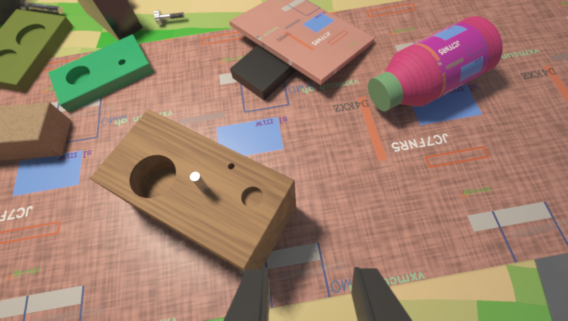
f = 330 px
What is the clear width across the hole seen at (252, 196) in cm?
1.4
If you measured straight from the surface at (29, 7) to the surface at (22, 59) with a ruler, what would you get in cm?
8.7
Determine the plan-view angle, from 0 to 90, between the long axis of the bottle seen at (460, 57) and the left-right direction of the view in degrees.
29
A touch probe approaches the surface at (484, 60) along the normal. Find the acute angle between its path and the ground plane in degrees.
29
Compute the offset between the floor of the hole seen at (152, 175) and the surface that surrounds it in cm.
2.1
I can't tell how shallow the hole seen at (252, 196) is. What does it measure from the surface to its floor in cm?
0.5
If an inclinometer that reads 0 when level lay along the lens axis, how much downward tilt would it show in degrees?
64
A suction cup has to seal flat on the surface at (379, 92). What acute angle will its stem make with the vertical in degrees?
90
